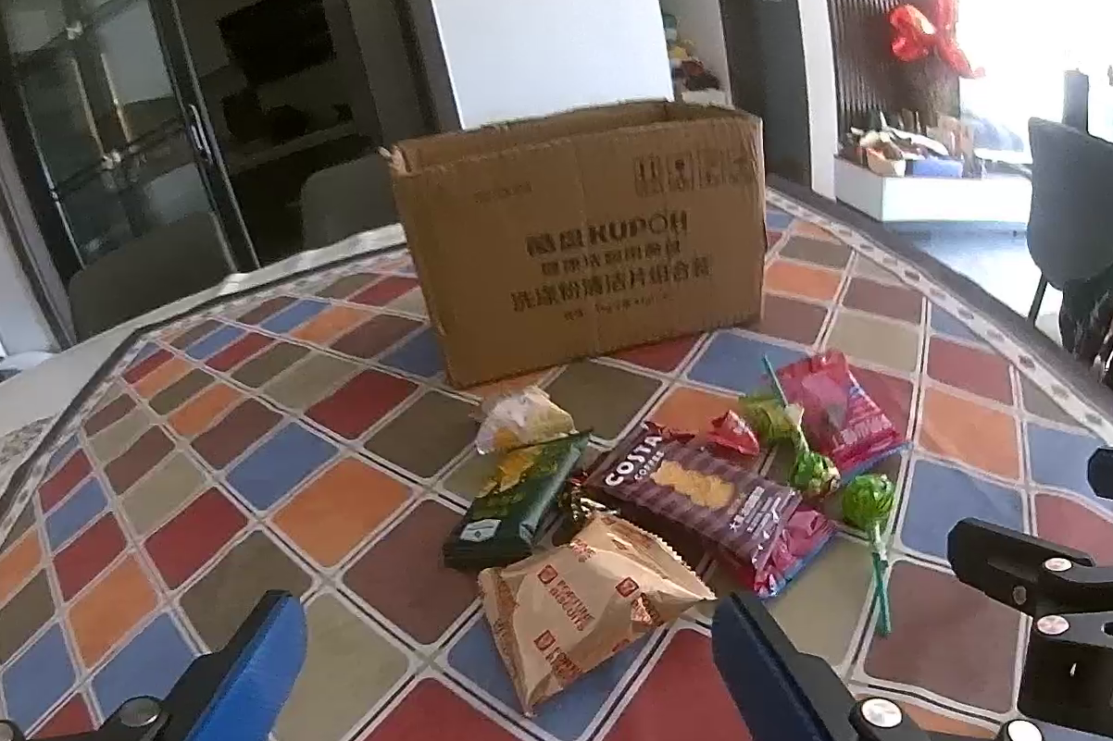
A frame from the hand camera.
<question>Filling the blank in 'the purple Costa pack at [710, 503] is to the ___ of the dark green pack at [516, 503]', which word makes it false, right or left?</question>
<answer>left</answer>
<question>Turned a quarter turn counterclockwise, would the purple Costa pack at [710, 503] sit above the dark green pack at [516, 503] in the picture?</question>
<answer>yes</answer>
